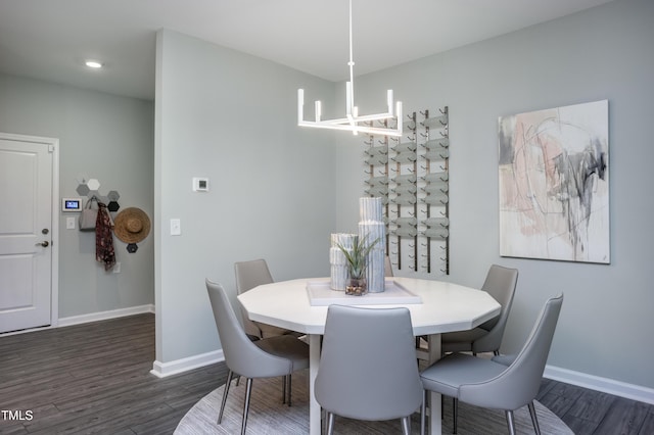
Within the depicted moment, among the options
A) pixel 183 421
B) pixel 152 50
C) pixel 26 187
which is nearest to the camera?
pixel 183 421

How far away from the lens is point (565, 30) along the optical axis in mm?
3010

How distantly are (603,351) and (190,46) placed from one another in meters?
3.71

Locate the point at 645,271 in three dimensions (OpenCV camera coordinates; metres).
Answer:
(2.02, 0.34, 2.70)

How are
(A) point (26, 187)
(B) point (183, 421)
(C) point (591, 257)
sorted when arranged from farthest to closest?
(A) point (26, 187) → (C) point (591, 257) → (B) point (183, 421)

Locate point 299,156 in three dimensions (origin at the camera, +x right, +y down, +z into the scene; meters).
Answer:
(-0.27, -0.60, 4.18)

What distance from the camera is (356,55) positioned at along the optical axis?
3.75 meters

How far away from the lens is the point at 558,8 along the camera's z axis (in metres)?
2.90

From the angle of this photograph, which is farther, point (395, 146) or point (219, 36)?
point (395, 146)

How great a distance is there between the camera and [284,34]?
3320 mm

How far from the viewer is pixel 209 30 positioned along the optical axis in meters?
3.22

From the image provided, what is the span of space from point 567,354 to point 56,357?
397cm

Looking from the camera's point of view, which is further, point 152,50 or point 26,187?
point 26,187

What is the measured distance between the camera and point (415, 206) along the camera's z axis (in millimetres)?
3846

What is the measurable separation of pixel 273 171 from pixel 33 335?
2873mm

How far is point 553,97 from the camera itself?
121 inches

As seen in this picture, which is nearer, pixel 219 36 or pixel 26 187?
pixel 219 36

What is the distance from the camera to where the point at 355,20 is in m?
3.06

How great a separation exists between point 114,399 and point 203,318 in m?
0.88

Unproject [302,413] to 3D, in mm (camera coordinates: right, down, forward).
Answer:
(-142, 1156, 2516)

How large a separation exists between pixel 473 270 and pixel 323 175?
1.77m

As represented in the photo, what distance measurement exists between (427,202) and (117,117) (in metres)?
3.68

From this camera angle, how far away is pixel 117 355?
3.55 meters
